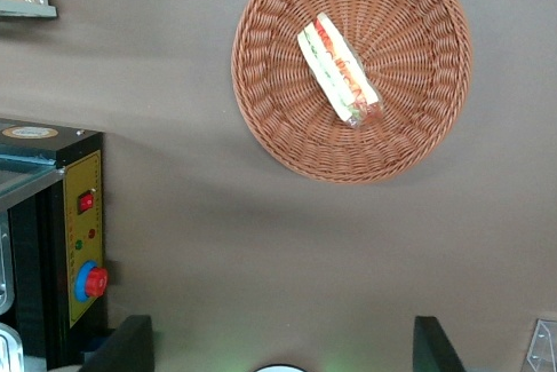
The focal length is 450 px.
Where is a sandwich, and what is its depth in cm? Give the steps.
Pixel: (336, 70)
Opposite edges: (318, 81), (356, 58)
Apparent size = sqrt((356 - 318)^2 + (81 - 58)^2) = 44 px
Real size: about 5.1 cm
Distance from the camera = focal length * real size / apparent size = 450 * 5.1 / 44 = 52.2 cm
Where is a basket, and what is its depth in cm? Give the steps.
Pixel: (281, 118)
Opposite edges: (231, 60), (471, 60)
Apparent size = 471 - 231 = 240 px
Real size: about 29.3 cm
Distance from the camera = focal length * real size / apparent size = 450 * 29.3 / 240 = 54.9 cm
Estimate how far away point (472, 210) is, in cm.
65.5
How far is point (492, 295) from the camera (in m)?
0.70
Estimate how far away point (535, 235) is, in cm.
66.7
